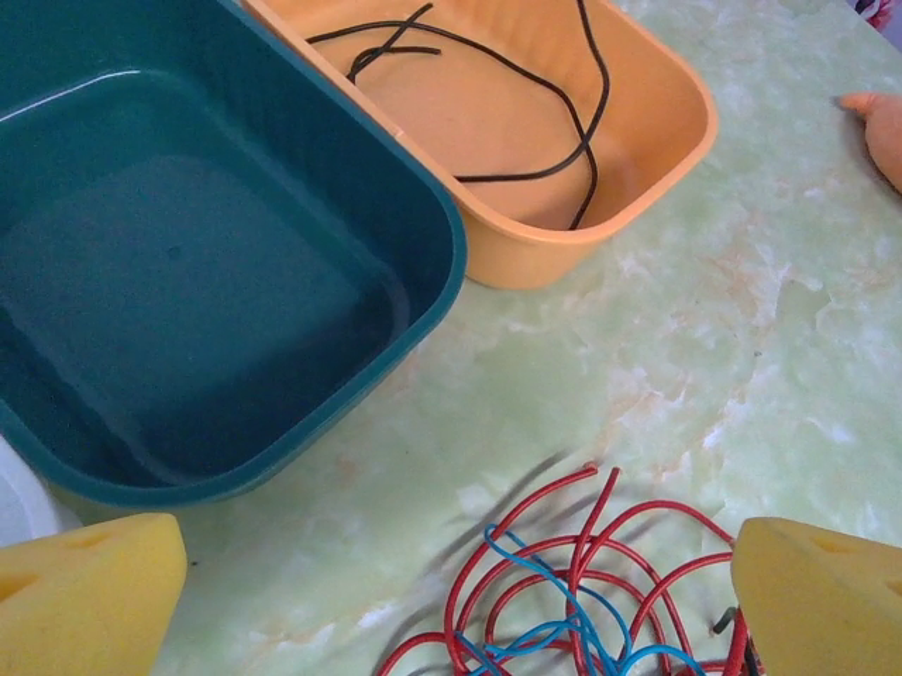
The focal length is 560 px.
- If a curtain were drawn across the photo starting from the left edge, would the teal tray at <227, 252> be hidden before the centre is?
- yes
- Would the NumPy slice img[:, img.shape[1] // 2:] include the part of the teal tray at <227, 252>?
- no
